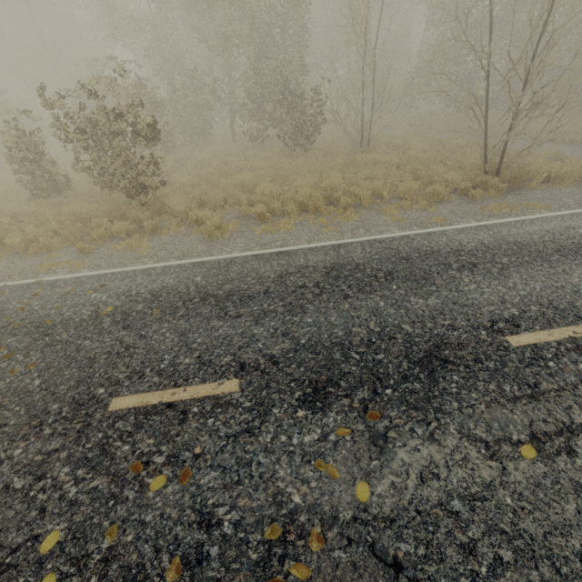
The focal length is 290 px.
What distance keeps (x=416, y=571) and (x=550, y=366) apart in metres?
2.74

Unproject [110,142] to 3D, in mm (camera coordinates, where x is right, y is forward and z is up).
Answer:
(-5132, 8273, 4227)

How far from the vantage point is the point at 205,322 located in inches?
178

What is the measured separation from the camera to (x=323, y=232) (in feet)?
24.7

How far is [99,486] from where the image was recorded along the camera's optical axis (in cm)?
271

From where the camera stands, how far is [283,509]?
247cm

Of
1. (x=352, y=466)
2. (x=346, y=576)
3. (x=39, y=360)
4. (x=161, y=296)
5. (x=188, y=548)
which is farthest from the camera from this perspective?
(x=161, y=296)

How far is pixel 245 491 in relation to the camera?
102 inches

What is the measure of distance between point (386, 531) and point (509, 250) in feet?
18.3

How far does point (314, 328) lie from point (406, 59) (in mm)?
29915

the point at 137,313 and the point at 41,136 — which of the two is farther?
the point at 41,136

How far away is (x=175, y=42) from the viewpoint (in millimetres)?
17859

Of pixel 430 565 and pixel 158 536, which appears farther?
pixel 158 536

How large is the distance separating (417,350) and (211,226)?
6.04 metres

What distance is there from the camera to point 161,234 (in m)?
8.21

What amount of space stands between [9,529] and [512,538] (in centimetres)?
411

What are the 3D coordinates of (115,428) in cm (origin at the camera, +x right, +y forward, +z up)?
(-191, 317, -150)

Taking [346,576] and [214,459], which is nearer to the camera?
[346,576]

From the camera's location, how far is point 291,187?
10.4 meters

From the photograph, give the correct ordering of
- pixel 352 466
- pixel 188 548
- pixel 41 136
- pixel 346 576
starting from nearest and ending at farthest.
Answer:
pixel 346 576
pixel 188 548
pixel 352 466
pixel 41 136

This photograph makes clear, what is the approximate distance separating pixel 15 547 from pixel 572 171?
14480mm

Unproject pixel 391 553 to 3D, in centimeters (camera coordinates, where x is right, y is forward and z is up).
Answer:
(76, 220, -199)

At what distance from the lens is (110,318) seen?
4.80 metres
